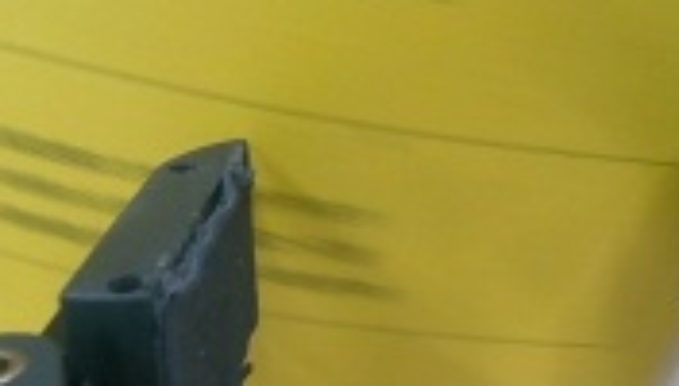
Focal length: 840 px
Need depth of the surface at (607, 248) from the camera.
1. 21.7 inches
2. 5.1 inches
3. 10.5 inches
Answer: 2. 5.1 inches
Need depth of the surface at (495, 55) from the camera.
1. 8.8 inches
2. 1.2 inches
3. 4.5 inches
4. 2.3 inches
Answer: 3. 4.5 inches
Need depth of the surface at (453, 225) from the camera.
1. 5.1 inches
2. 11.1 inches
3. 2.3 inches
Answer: 1. 5.1 inches
